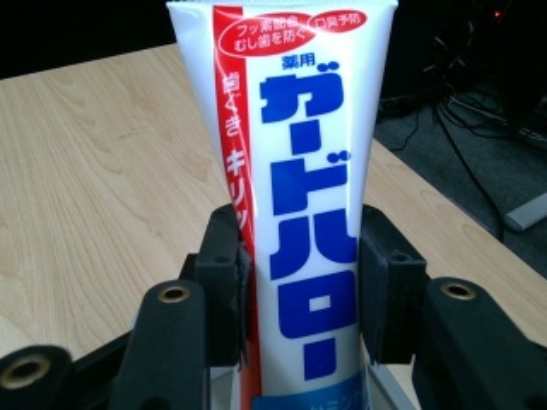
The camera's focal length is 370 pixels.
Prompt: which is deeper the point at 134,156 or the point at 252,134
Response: point at 134,156

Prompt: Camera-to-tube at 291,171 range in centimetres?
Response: 8.0

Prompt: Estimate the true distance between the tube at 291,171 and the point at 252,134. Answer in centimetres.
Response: 1.2

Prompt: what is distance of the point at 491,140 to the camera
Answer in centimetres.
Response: 145.0

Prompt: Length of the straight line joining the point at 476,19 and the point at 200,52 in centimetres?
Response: 167.5

